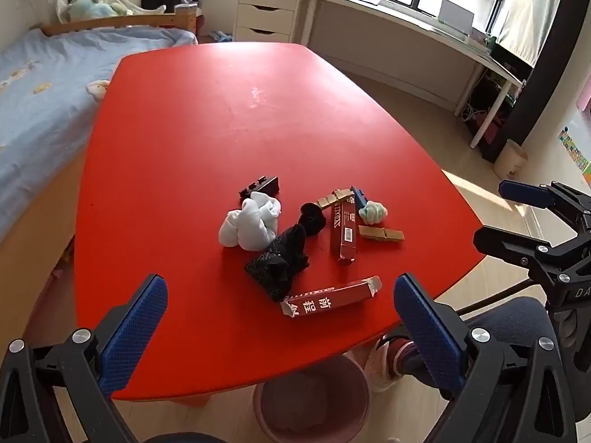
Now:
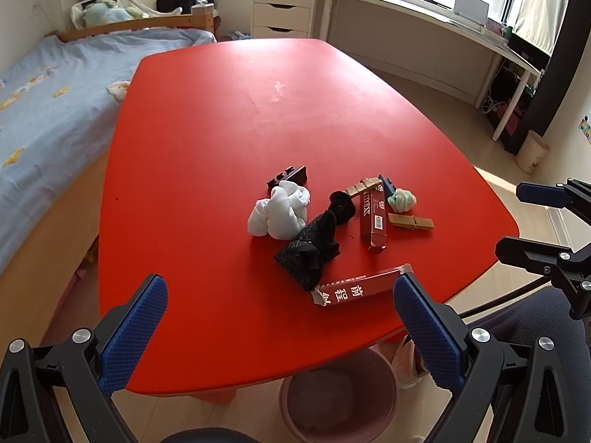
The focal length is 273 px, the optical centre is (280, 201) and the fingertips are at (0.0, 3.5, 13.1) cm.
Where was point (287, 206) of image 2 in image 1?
[257, 219]
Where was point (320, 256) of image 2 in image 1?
[289, 268]
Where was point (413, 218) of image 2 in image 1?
[383, 230]
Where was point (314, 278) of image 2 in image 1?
[283, 289]
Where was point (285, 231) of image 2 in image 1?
[255, 243]
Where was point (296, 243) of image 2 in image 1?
[266, 255]
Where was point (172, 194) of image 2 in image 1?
[147, 201]
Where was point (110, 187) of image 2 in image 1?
[86, 192]
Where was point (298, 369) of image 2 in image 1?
[269, 377]
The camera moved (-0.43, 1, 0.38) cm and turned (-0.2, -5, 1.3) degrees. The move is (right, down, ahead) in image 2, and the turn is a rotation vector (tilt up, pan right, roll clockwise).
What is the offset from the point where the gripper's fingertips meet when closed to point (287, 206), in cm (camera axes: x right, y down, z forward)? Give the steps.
Match in image 1: (257, 219)
Lens distortion: small
Corrected for the turn = (257, 219) rotated by (0.2, 5, -1.3) degrees = (281, 218)
Parallax in y = 218 − 206 = 12 px
Pixels from centre = 218 − 201 = 17 px
Depth = (focal length × move down − pixels from centre × move ahead) / parallax = (273 × 1 − 17 × 0.38) / 12 = (273 − 6.46) / 12 = 266.54 / 12 = 22.2 cm
Right of the camera = (x − centre x) × depth / focal length = (287 − 280) × 22.2 / 273 = 0.6 cm
Down from the camera = (y − centre y) × depth / focal length = (206 − 201) × 22.2 / 273 = 0.4 cm
From the fingertips = (right, down, depth) − fingertips = (0.6, 0.4, 22.2) − (0.0, 3.5, 13.1) = (0.6, -3.1, 9.1) cm
Would the fingertips close on that exact spot? no
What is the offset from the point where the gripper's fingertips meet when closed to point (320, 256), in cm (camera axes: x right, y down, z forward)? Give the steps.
Match in image 1: (289, 268)
Lens distortion: small
Corrected for the turn = (289, 268) rotated by (0.2, 5, -1.3) degrees = (314, 267)
Parallax in y = 267 − 256 = 11 px
Pixels from centre = 267 − 201 = 66 px
Depth = (focal length × move down − pixels from centre × move ahead) / parallax = (273 × 1 − 66 × 0.38) / 11 = (273 − 25.08) / 11 = 247.92 / 11 = 22.5 cm
Right of the camera = (x − centre x) × depth / focal length = (320 − 280) × 22.5 / 273 = 3.3 cm
Down from the camera = (y − centre y) × depth / focal length = (256 − 201) × 22.5 / 273 = 4.5 cm
From the fingertips = (right, down, depth) − fingertips = (3.3, 4.5, 22.5) − (0.0, 3.5, 13.1) = (3.3, 1.0, 9.4) cm
Would the fingertips close on that exact spot? no
